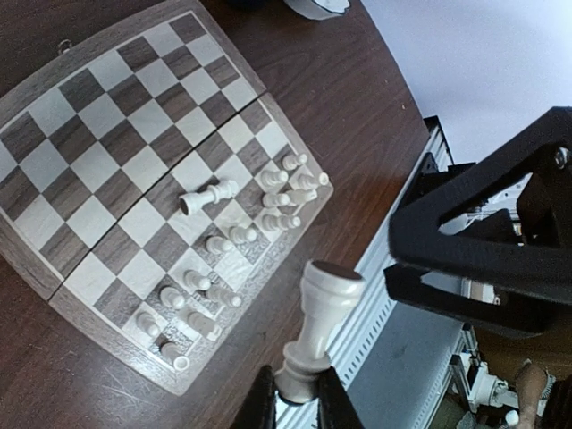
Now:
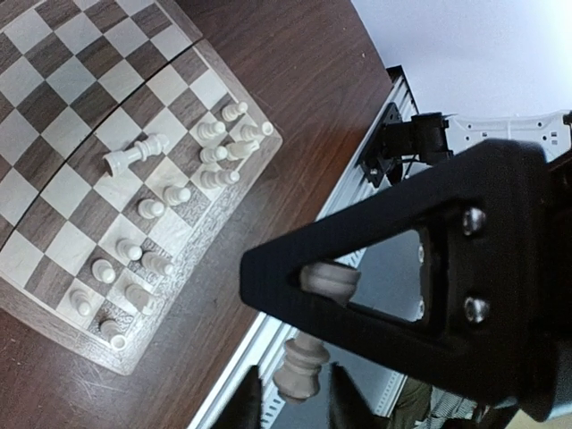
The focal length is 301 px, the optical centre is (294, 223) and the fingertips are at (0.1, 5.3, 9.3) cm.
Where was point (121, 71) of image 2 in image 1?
[195, 118]
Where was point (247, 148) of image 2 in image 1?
[306, 197]
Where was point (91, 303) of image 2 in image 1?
[159, 325]
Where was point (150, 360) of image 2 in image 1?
[200, 383]
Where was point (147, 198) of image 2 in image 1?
[216, 236]
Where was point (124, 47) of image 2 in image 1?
[198, 95]
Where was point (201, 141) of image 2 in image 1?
[264, 187]
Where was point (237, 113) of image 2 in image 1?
[297, 163]
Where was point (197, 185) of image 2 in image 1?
[259, 227]
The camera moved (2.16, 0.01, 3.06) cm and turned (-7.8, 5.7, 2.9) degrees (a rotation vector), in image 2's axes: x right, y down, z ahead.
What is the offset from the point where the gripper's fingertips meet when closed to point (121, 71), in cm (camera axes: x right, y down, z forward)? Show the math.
Same point in image 1: (195, 118)
Lens distortion: too large to triangulate
Depth ≈ 19.4 cm
Right of the camera ≈ -14.0 cm
Down from the camera ≈ -12.2 cm
From the fingertips = (right, down, depth) − fingertips = (-14.0, -12.2, 19.4) − (0.1, 5.3, 9.3) = (-14.1, -17.5, 10.1) cm
Would the fingertips close on that exact spot? no
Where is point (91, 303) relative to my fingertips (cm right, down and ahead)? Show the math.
Same point in image 1: (159, 325)
Lens distortion: too large to triangulate
Depth ≈ 18.8 cm
Right of the camera ≈ -15.4 cm
Down from the camera ≈ 6.1 cm
From the fingertips = (right, down, depth) − fingertips = (-15.4, 6.1, 18.8) − (0.1, 5.3, 9.3) = (-15.5, 0.8, 9.5) cm
Would the fingertips close on that exact spot? no
